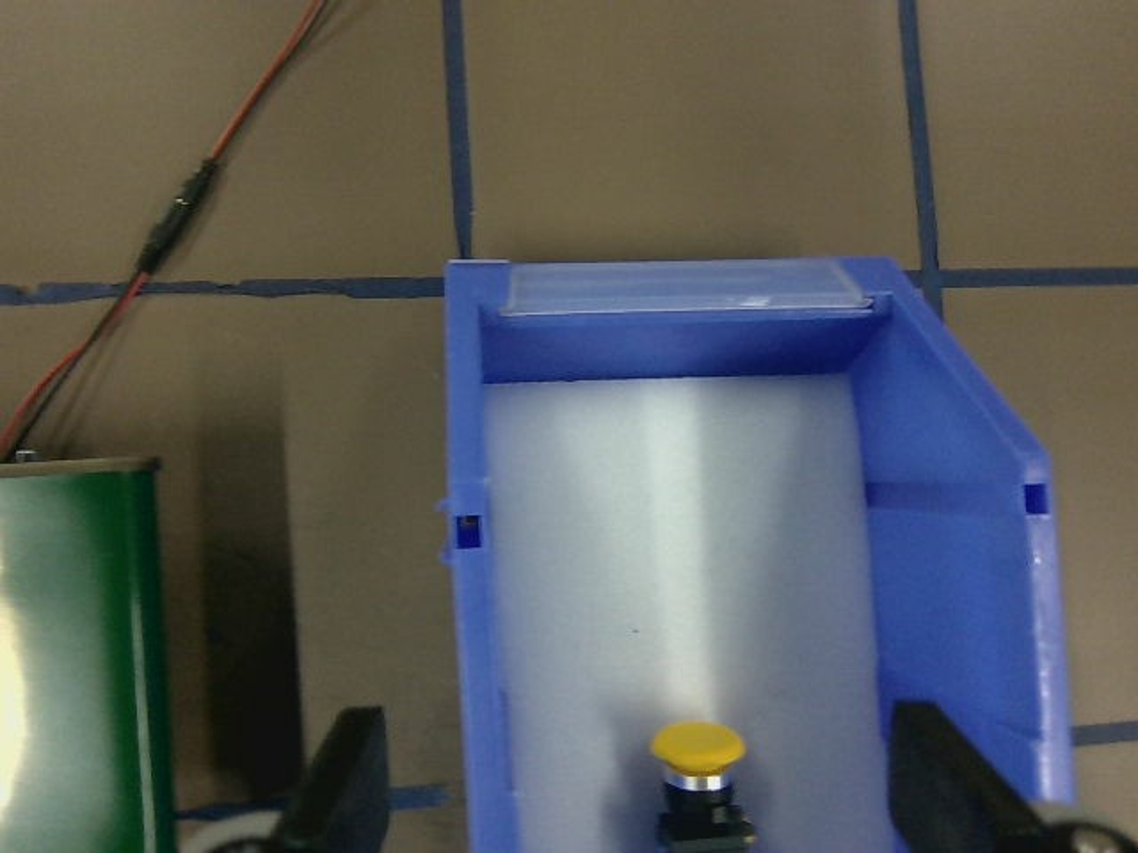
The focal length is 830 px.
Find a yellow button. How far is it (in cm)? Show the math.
Position in the image: (694, 747)
Opposite edges: (651, 749), (744, 749)
Size in the image = 744 - 651 = 93 px
Physical size ~ 3.8 cm
Depth = focal length * physical size / size in the image = 830 * 3.8 / 93 = 33.9 cm
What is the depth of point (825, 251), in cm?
42.3
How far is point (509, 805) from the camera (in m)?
0.254
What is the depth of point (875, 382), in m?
0.370
